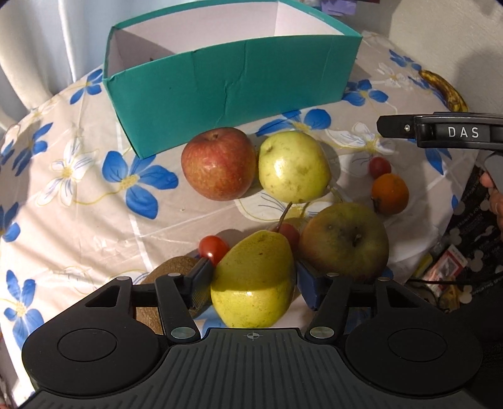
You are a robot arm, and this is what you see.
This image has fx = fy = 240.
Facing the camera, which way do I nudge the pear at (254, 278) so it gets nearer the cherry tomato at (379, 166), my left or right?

Left.

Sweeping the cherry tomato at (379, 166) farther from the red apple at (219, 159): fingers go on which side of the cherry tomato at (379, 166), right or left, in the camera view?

Left.

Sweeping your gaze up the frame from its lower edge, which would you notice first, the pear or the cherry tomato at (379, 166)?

The pear.

